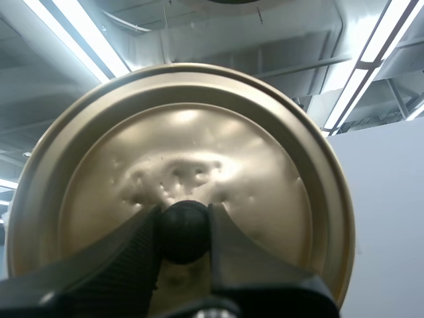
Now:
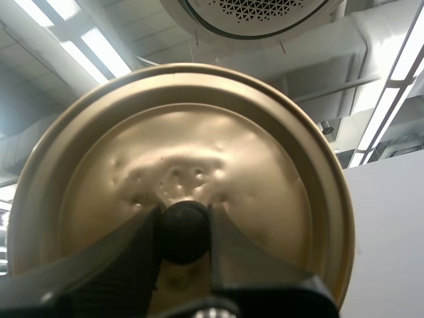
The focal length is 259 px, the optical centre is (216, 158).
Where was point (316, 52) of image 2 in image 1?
[293, 25]
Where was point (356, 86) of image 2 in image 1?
[328, 64]
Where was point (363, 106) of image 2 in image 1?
[333, 85]
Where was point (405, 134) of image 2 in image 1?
[367, 117]
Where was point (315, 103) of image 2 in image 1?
[288, 78]
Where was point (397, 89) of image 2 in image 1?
[366, 71]
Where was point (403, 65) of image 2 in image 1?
[373, 47]
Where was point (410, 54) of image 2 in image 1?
[381, 36]
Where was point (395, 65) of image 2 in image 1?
[366, 46]
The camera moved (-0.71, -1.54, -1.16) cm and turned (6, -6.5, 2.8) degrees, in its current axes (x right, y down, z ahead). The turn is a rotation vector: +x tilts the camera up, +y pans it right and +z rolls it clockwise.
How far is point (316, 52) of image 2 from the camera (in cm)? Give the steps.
Same point in image 1: (293, 25)
Lens distortion: small
Corrected for the turn = (293, 25) rotated by (-6, 6.5, -2.8) degrees = (316, 49)
Disparity in y = 49 - 52 = -3 px, too small to triangulate
Estimated depth ≈ 163.3 cm
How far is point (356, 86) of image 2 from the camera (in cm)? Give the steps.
Same point in image 1: (328, 64)
Lens distortion: small
Corrected for the turn = (328, 64) rotated by (-6, 6.5, -2.8) degrees = (356, 83)
Disparity in y = 83 - 86 = -3 px, too small to triangulate
Estimated depth ≈ 187.0 cm
